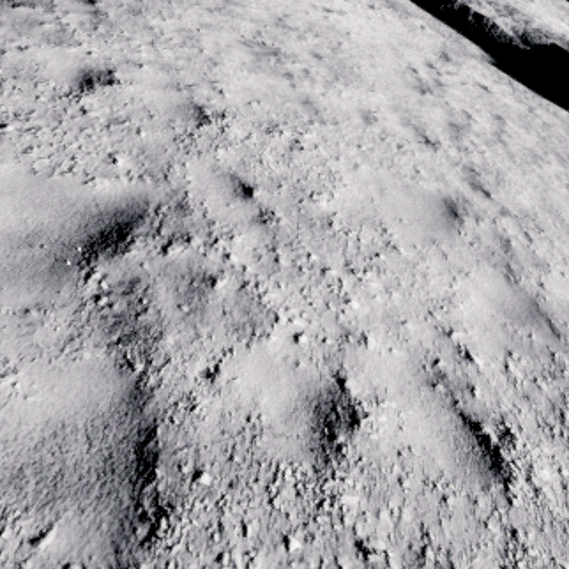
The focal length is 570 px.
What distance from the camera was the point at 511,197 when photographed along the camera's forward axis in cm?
796

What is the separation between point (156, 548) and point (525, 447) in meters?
2.49

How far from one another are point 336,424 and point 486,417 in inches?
47.0

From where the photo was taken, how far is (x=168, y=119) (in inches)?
215

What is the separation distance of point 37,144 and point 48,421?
8.13ft

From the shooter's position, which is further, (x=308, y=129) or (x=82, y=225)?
(x=308, y=129)

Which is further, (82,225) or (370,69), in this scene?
(370,69)

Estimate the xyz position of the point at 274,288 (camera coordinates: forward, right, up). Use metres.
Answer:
(4.14, -0.06, -0.01)

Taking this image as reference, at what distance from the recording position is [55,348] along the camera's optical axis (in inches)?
125

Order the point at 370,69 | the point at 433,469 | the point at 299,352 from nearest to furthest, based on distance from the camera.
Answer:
the point at 433,469 < the point at 299,352 < the point at 370,69

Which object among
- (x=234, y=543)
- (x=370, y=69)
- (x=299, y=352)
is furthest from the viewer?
(x=370, y=69)

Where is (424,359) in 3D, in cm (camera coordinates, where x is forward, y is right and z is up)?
(416, 103, -52)

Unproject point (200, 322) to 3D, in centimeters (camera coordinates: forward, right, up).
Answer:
(366, -52, -21)

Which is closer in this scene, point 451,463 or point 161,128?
point 451,463

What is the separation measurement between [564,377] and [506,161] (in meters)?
5.70

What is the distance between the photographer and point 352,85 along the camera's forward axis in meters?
9.16

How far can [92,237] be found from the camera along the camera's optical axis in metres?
3.89

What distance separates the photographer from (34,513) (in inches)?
102

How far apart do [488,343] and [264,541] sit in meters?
2.67

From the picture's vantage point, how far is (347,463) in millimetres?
3274

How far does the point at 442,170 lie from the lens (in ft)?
25.1

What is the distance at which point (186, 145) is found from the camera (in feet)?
17.1

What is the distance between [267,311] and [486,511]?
1.77 metres
